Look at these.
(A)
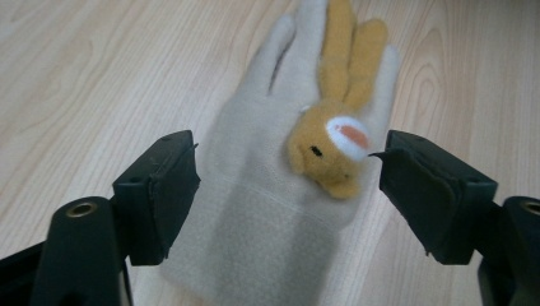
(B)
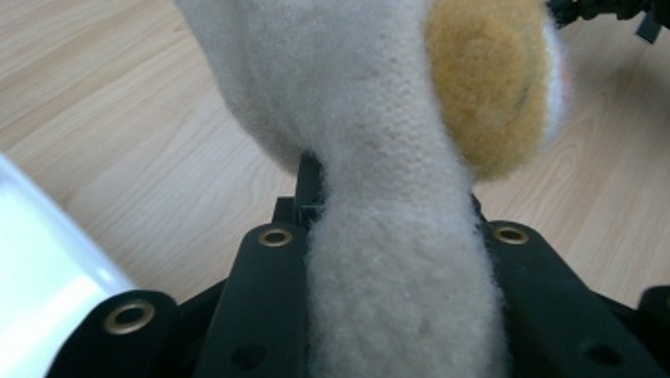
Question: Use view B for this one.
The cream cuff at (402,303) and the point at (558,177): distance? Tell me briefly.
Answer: Straight line: 304 mm.

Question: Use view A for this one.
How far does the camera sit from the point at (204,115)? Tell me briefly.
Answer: About 182 mm.

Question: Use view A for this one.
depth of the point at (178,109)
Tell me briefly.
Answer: Around 183 mm.

